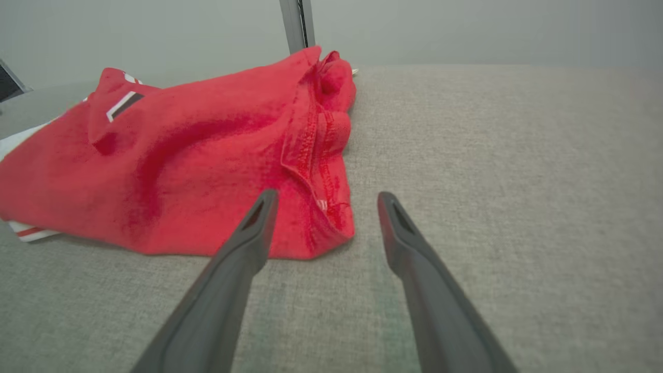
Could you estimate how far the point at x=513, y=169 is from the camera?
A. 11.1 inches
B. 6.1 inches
B
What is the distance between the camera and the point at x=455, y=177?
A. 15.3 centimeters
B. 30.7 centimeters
A
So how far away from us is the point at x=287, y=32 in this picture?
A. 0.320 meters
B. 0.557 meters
B
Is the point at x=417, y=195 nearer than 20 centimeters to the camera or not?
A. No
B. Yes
B
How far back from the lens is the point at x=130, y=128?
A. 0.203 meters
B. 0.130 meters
B
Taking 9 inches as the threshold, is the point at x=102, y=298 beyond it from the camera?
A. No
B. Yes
A
